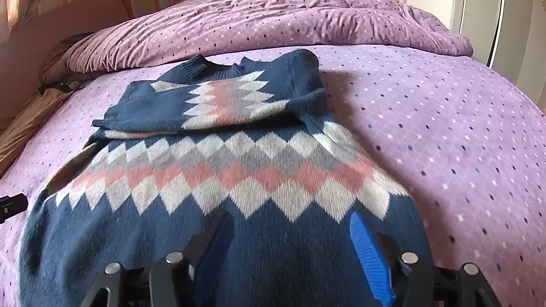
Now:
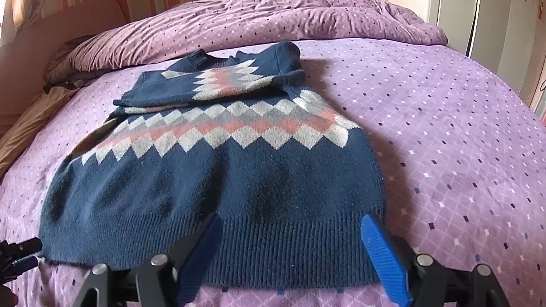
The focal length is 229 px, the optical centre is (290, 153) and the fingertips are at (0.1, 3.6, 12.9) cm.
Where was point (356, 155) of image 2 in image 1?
[401, 232]
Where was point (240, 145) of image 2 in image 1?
[242, 213]
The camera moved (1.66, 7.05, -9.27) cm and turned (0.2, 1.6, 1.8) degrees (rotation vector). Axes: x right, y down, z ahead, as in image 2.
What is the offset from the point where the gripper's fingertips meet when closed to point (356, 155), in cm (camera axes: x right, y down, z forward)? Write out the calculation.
Match in image 1: (401, 232)
Lens distortion: too large to triangulate
Depth ≈ 26.9 cm
Right of the camera ≈ 8.0 cm
Down from the camera ≈ 0.2 cm
From the fingertips = (right, down, depth) − fingertips = (8.0, 0.2, 26.9) − (0.1, 3.6, 12.9) = (7.9, -3.4, 14.0) cm
Is that point where the fingertips would close? no
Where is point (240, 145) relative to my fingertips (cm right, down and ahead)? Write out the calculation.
Match in image 1: (242, 213)
Lens distortion: small
With the camera's turn undone = (242, 213) rotated by (-0.2, -1.6, -1.8) degrees = (237, 216)
Disparity in y = 216 − 145 = 71 px
Pixels from centre = 216 − 153 = 63 px
Depth = (focal length × move down − pixels from centre × move ahead) ÷ disparity = (229 × 7.05 − 63 × (-9.27)) ÷ 71 = (1614.45 − (-584.01)) ÷ 71 = 2198.46 ÷ 71 = 31.0 cm
Right of the camera ≈ -6.9 cm
Down from the camera ≈ -1.0 cm
From the fingertips = (right, down, depth) − fingertips = (-6.9, -1.0, 31.0) − (0.1, 3.6, 12.9) = (-7.0, -4.6, 18.1) cm
Is that point where the fingertips would close? no
